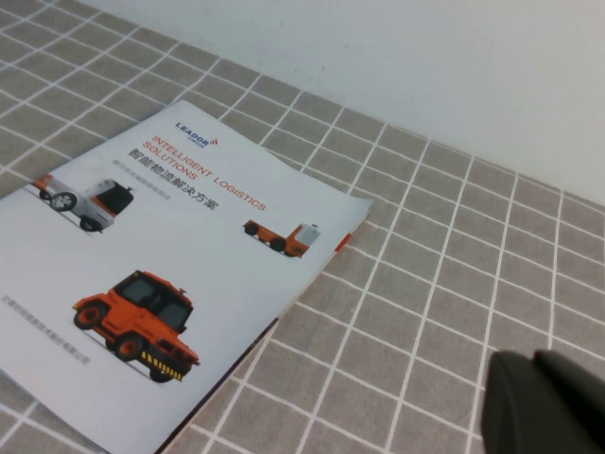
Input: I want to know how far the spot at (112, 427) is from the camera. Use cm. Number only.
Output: 31.5
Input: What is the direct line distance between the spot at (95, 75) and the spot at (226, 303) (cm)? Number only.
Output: 28.9
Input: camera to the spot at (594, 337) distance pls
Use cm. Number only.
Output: 45.3
